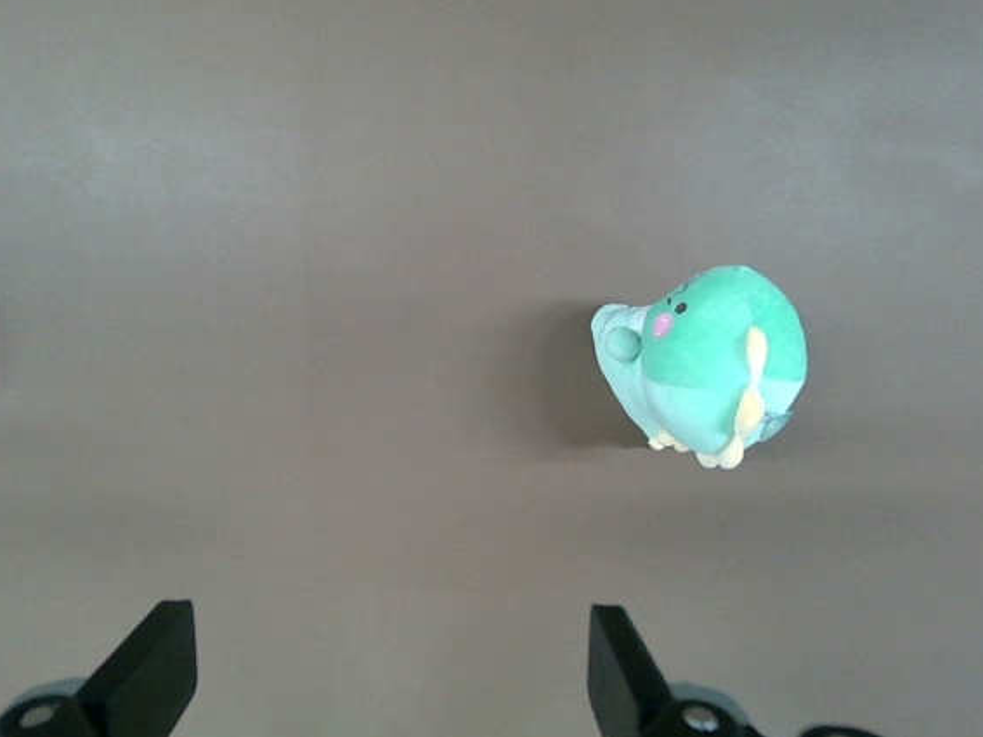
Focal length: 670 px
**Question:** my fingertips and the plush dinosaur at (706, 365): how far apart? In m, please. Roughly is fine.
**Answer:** 0.32

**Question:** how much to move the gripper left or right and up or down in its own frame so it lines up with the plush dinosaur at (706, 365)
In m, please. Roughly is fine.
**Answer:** right 0.18; up 0.04

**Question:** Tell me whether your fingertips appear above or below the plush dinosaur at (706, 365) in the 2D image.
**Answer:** below

